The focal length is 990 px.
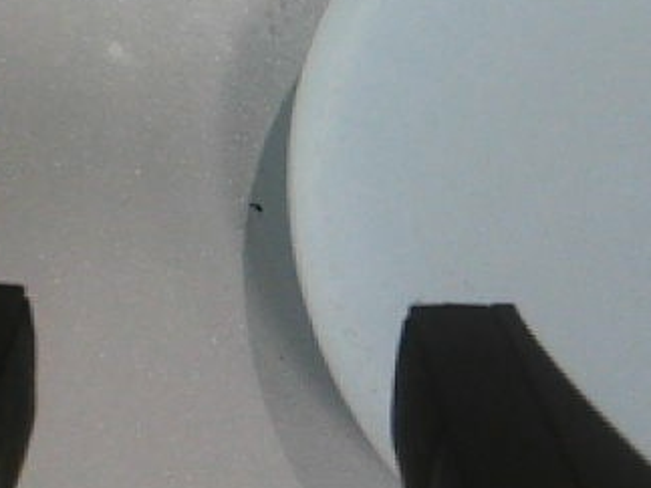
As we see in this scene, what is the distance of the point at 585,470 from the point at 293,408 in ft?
0.497

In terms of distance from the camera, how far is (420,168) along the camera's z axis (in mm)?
249

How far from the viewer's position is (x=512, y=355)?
4.11 inches

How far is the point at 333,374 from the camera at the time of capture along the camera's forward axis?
236 millimetres

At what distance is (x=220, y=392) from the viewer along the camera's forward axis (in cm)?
23.3

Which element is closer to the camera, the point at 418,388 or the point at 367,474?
the point at 418,388

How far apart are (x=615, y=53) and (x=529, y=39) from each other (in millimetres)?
24

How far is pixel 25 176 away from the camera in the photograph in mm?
227

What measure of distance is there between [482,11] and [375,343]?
9.0cm

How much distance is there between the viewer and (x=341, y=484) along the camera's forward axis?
23.7 cm

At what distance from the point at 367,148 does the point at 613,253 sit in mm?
67

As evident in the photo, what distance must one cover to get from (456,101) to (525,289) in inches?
1.94

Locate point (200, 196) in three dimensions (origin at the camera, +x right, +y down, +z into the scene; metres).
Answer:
(-0.030, -0.011, 0.236)

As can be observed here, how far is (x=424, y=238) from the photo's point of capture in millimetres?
247

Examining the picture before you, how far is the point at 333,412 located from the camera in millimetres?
239

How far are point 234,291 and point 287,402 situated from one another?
0.028m

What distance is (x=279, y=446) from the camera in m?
0.235

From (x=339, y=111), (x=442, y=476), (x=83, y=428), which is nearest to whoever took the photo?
(x=442, y=476)

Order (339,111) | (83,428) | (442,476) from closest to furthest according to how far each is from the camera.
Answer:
(442,476)
(83,428)
(339,111)

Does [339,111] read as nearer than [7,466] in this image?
No

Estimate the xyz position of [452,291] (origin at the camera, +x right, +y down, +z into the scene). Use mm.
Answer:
(31, 11, 248)

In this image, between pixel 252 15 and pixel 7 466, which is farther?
pixel 252 15

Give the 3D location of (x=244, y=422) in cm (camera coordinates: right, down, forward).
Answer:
(-1.9, 4.1, 23.3)
